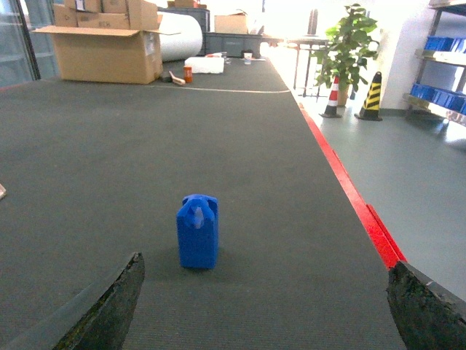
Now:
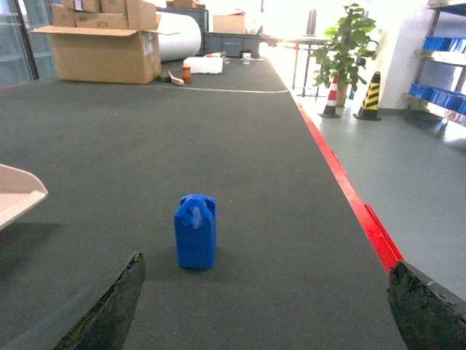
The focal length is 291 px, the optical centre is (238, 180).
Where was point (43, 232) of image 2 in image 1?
[45, 231]
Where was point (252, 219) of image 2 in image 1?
[254, 219]
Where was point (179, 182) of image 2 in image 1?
[181, 182]
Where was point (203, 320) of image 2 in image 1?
[205, 320]
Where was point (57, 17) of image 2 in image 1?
[59, 17]
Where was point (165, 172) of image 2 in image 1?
[167, 172]
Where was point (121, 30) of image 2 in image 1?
[123, 30]
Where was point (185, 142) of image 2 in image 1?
[186, 142]
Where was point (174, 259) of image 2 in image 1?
[176, 259]
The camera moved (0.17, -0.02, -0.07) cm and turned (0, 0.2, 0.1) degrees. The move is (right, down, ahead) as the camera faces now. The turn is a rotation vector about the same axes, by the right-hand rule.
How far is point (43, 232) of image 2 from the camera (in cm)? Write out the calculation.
Match in image 1: (45, 231)
Lens distortion: small
With the camera's turn undone = (45, 231) rotated by (0, -0.2, -0.1) degrees = (44, 231)
Parallax in x = 44 - 43 = 1 px, too small to triangulate
Depth ~ 43.2 cm
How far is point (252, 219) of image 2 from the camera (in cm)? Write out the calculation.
Match in image 1: (254, 219)
Lens distortion: small
With the camera's turn undone = (254, 219) rotated by (0, -0.2, -0.1) degrees = (253, 219)
Parallax in x = 253 - 252 = 1 px, too small to triangulate
Depth ~ 48.1 cm
